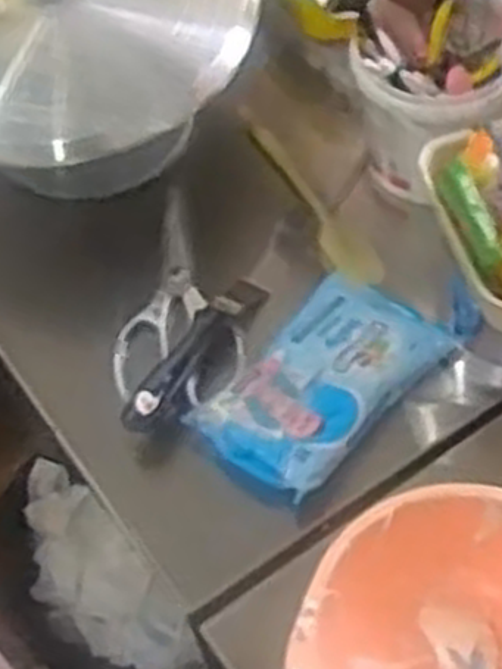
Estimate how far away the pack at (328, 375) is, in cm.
82.9
